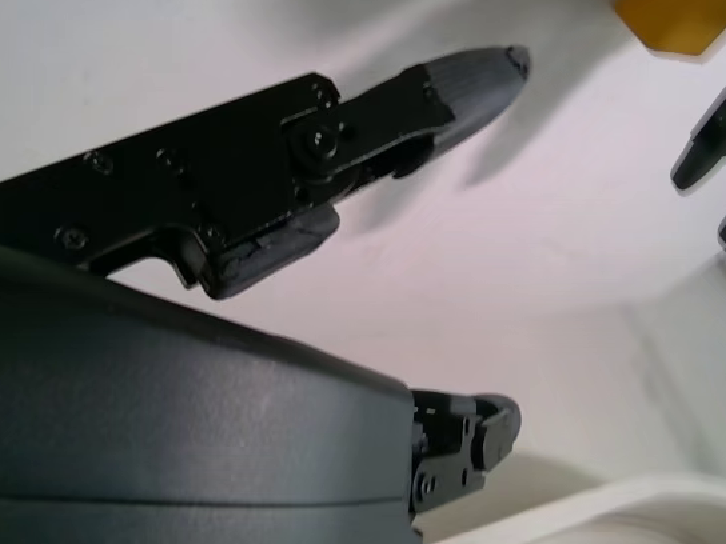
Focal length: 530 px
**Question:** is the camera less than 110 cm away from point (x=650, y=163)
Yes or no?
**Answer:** Yes

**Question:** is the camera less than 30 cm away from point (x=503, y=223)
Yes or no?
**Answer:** No

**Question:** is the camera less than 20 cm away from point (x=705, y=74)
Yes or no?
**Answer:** No

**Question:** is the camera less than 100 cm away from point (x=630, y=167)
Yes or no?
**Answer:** Yes

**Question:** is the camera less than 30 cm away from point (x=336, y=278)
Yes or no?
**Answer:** No

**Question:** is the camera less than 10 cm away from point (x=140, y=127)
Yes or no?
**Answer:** No

